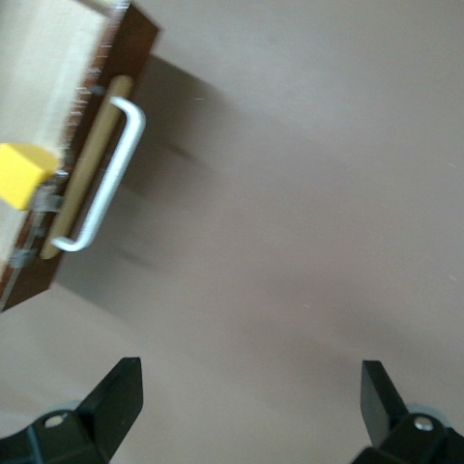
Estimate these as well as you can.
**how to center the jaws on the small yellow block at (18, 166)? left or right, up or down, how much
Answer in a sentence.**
Pointing the fingers straight at the small yellow block at (18, 166) calls for a shift of 24.0 centimetres to the left and 10.1 centimetres up.

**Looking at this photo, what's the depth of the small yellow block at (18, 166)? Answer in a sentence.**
From where the picture was taken, the small yellow block at (18, 166) is about 35.9 centimetres away.

